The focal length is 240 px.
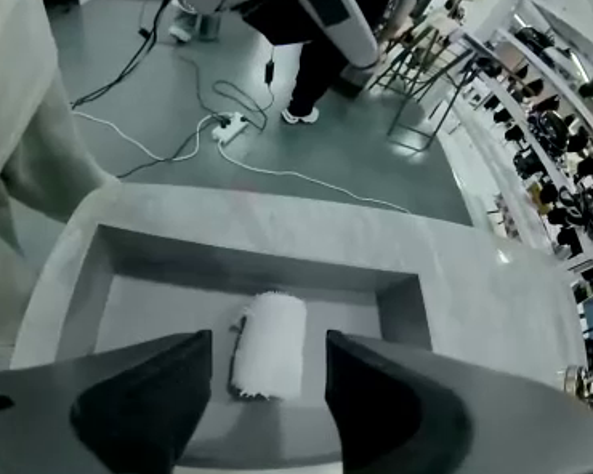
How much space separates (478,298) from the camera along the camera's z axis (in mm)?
306

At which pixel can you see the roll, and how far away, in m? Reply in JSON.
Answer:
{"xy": [270, 345], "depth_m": 0.141}

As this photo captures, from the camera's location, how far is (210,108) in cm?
128.3

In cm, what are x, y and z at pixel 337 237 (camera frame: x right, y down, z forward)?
(4.2, 0.1, 25.1)

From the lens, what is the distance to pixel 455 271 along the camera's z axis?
1.006 ft

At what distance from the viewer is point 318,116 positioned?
5.054 feet

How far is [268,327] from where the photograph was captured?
14.8 cm

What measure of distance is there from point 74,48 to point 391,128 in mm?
2662

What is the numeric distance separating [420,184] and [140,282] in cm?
186.6

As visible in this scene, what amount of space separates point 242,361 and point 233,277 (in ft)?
0.23

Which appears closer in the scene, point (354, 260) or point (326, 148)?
point (354, 260)

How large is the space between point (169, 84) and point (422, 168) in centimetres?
193.7

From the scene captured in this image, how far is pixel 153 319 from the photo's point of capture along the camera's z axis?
0.16m

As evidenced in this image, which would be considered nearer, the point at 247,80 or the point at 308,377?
the point at 308,377

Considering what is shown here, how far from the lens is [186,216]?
201mm

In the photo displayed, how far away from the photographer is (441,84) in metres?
2.02

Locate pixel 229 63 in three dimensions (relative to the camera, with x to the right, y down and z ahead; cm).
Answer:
(-48.7, -132.5, 153.6)

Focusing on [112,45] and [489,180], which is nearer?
[112,45]
